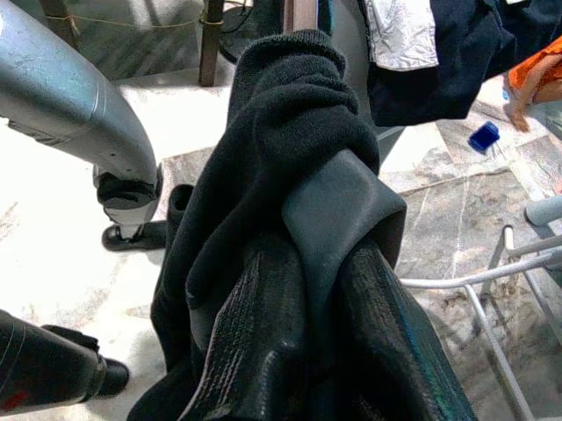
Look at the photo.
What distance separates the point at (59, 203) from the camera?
32.3 in.

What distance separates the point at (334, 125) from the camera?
3.3 in.

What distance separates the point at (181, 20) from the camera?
45.2 in.

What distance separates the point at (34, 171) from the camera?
32.9 in.

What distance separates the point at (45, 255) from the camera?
30.3 in.

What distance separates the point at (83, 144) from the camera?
13.9 in.

